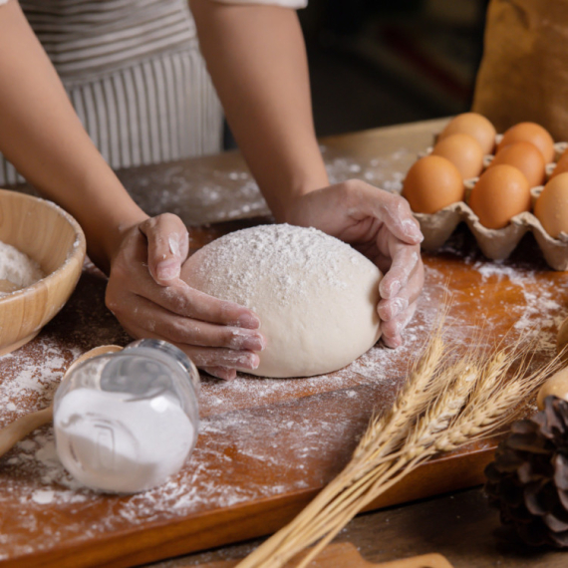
**Question:** the glass flour shaker, width
**Answer:** 8.7 cm

**Question:** Let me know whether the brown egg @ 499,195 exceeds 3 cm in width.
**Answer:** yes

**Question:** What is the true 3D distance from the brown egg @ 499,195 to the glass flour shaker @ 128,417?
**Answer:** 40.9 cm

